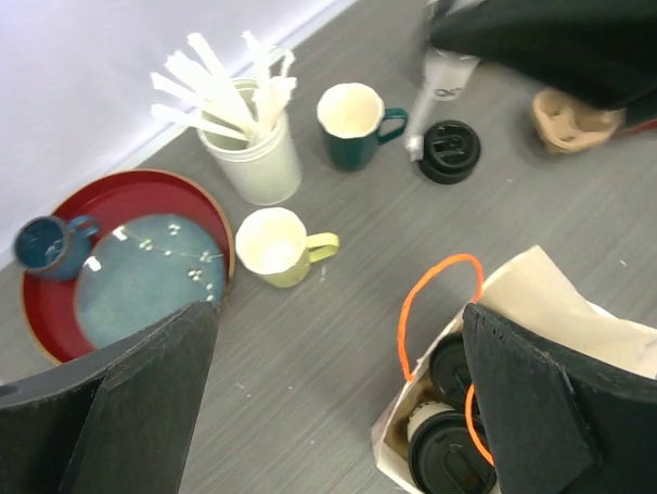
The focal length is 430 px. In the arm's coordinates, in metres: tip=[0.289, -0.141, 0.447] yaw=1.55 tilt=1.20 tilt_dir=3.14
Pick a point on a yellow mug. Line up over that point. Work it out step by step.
Yellow mug: at (275, 248)
Where the gripper would land: (358, 373)
Gap right in the image ≈ -0.097 m
Gap up in the image ≈ 0.142 m
Image right, in the arm's axes = (cos(yaw), sin(yaw)) = (cos(1.55), sin(1.55)) = (0.021, 1.000)
Image up, in the arm's axes = (-sin(yaw), cos(yaw)) = (-1.000, 0.021)
Move = gap right · image right + gap up · image up = -0.097 · (0.021, 1.000) + 0.142 · (-1.000, 0.021) = (-0.144, -0.094) m
Target = tip + move = (0.289, -0.141) + (-0.144, -0.094) = (0.145, -0.235) m
Length of the move = √((-0.144)² + (-0.094)²) = 0.172 m
Lined up to begin with (within 0.02 m)? 0.172 ≥ 0.02, so no
